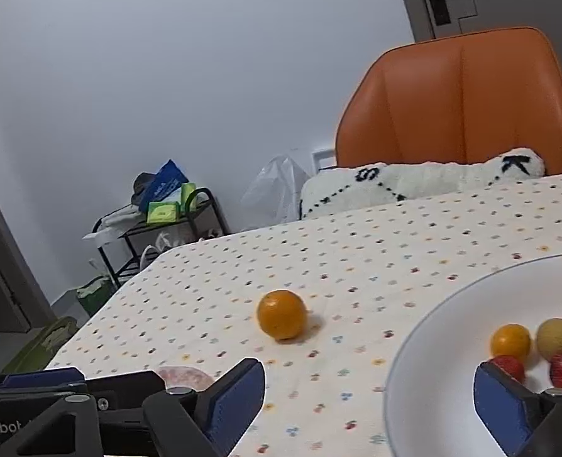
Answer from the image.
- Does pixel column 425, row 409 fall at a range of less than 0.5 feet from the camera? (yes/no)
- No.
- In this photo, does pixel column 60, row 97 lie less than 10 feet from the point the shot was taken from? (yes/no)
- Yes.
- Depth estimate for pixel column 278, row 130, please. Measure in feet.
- 6.2 feet.
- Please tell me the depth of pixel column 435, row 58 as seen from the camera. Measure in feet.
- 2.6 feet.
